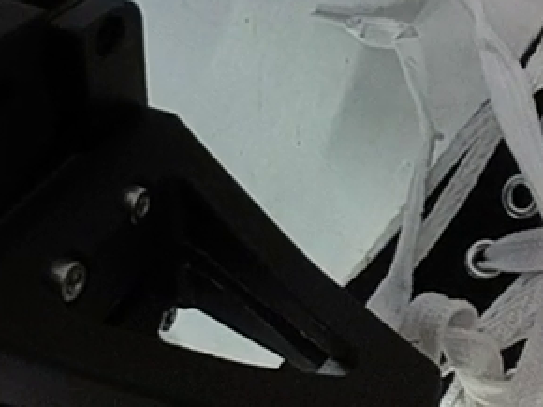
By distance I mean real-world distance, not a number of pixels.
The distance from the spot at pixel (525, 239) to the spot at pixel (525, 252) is 0.1 inches.
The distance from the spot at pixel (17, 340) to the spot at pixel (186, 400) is 1.1 inches.
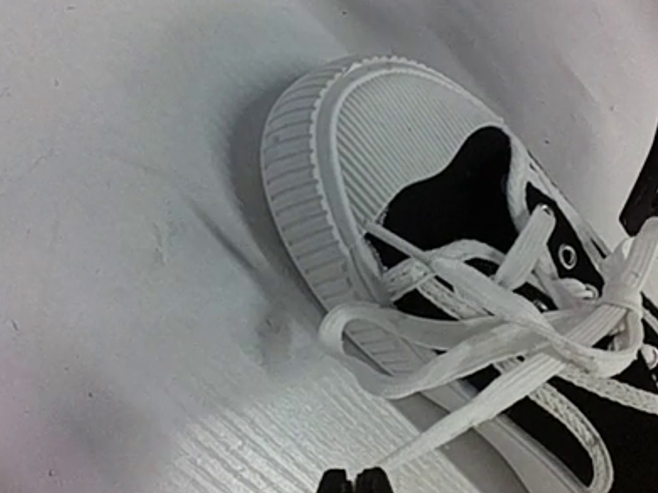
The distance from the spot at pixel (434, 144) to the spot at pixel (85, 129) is 4.3 inches.
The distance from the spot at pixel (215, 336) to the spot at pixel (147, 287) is 1.0 inches.
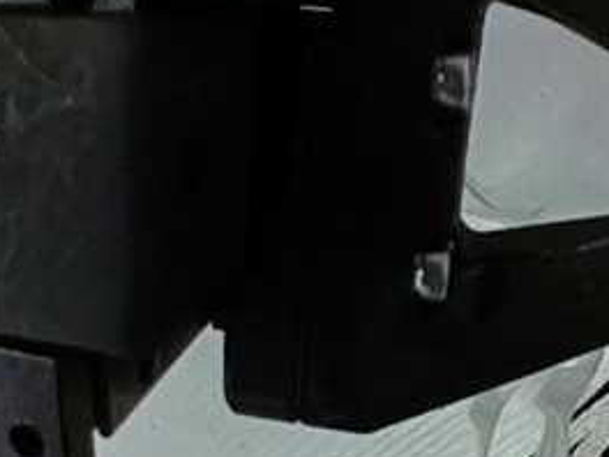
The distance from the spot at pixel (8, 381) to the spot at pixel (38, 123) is 0.9 inches.
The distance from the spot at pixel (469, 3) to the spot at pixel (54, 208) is 1.7 inches.
